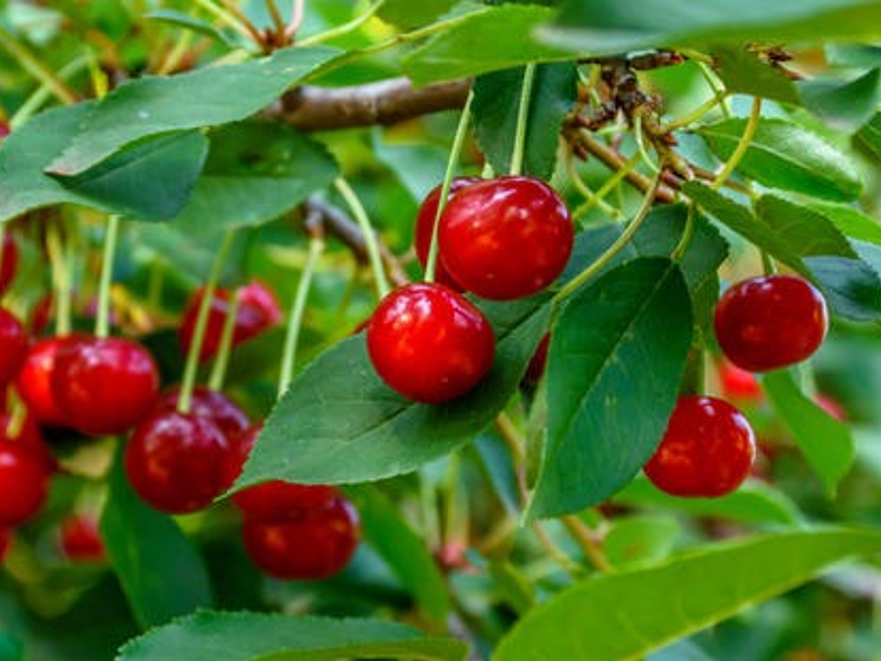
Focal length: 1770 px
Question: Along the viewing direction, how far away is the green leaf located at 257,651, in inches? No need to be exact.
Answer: About 11 inches

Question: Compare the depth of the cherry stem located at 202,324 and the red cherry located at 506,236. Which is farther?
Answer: The cherry stem

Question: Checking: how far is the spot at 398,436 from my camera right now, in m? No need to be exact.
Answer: About 0.27 metres

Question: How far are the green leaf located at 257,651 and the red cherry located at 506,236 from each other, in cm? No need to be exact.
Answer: About 7 centimetres

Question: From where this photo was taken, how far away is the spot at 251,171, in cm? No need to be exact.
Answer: About 33 centimetres

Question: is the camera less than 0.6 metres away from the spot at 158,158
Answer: Yes

